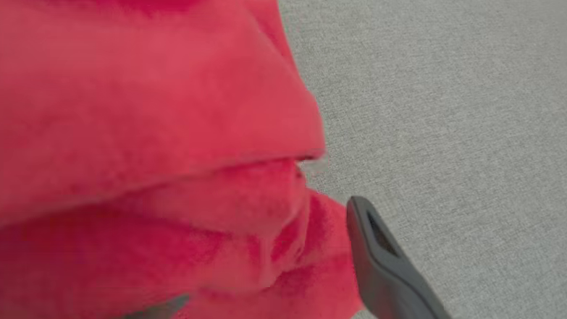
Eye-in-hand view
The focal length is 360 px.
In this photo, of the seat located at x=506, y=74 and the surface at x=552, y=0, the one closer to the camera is the seat located at x=506, y=74.
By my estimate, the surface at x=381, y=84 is 20.0 cm from the camera.
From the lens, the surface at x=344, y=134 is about 18.2 cm away.
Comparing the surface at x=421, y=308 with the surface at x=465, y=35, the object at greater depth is the surface at x=465, y=35.
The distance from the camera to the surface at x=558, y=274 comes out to 17.1 cm.
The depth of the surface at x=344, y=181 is 17.0 cm.
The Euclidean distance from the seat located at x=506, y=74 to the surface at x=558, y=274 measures 12.5 cm.
